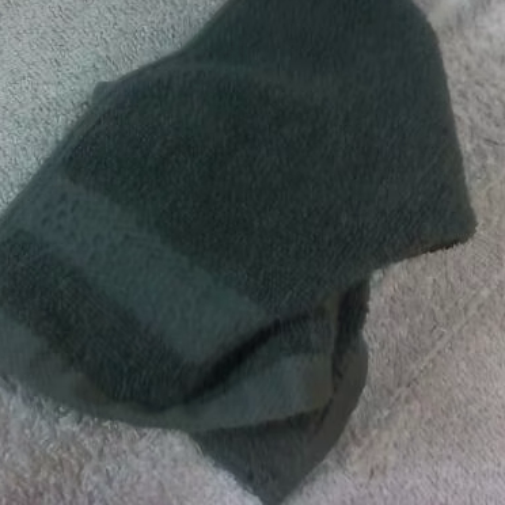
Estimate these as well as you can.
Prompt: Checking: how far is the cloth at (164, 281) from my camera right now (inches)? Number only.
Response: 12.1

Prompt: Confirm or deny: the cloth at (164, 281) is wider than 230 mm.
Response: nope

